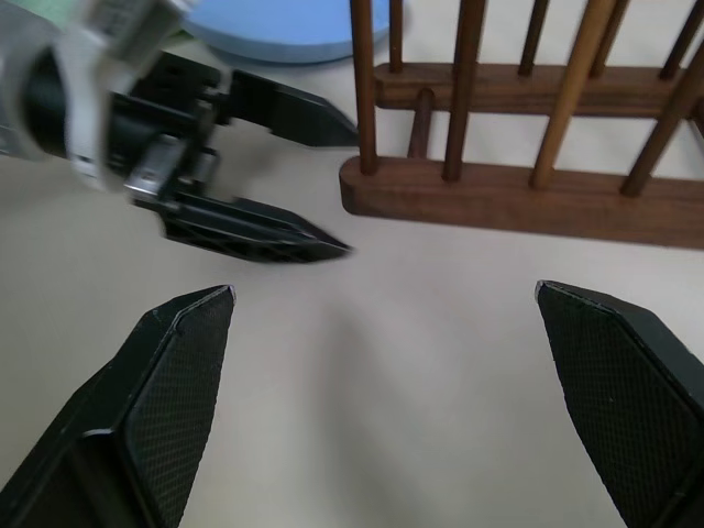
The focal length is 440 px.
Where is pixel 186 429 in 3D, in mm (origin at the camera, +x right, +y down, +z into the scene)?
(-27, 28, 73)

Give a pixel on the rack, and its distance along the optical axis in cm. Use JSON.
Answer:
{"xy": [527, 198], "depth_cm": 18.5}

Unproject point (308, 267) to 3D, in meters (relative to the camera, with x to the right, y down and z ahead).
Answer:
(-0.016, 0.002, 0.182)

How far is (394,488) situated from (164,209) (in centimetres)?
12.7

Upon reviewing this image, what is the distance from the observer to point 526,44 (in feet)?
0.778

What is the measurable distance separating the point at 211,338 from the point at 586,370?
73mm

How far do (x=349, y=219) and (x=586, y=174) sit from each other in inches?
4.19

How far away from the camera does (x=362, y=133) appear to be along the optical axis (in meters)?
0.189

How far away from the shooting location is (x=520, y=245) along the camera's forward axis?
0.604 ft

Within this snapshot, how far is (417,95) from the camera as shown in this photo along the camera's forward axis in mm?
256

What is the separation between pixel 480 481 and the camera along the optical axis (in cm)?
12.7

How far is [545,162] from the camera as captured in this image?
0.180m

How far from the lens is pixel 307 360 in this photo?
0.159 meters

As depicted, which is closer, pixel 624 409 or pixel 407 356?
pixel 624 409

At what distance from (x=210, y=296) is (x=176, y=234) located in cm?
9.8

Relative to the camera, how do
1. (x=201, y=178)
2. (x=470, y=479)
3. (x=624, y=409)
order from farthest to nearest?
(x=201, y=178) > (x=470, y=479) > (x=624, y=409)

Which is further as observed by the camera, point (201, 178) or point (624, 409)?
point (201, 178)

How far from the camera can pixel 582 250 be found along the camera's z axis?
0.180 meters
